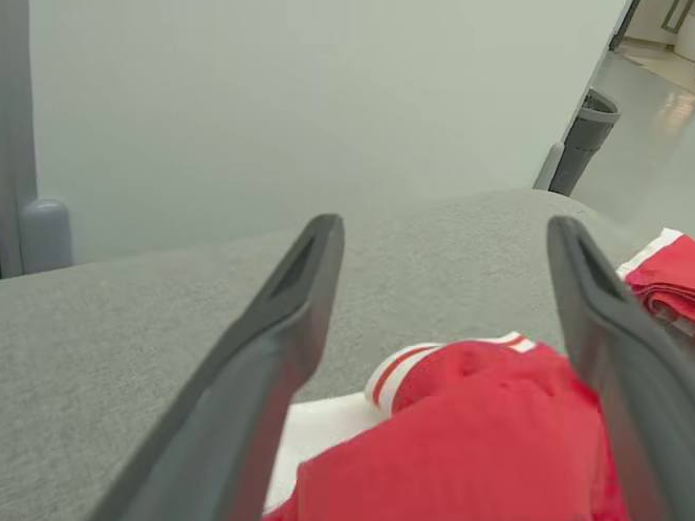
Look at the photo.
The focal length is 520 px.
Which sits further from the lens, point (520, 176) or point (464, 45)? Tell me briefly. Looks like point (520, 176).
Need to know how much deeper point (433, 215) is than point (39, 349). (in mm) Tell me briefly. I'd say 187 mm.
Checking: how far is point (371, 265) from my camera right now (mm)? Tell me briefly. The depth is 375 mm.
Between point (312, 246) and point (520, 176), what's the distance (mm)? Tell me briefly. Just about 1054 mm.
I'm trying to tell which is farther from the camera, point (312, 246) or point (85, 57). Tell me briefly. It's point (85, 57).
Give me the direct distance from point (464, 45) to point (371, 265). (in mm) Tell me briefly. About 513 mm.
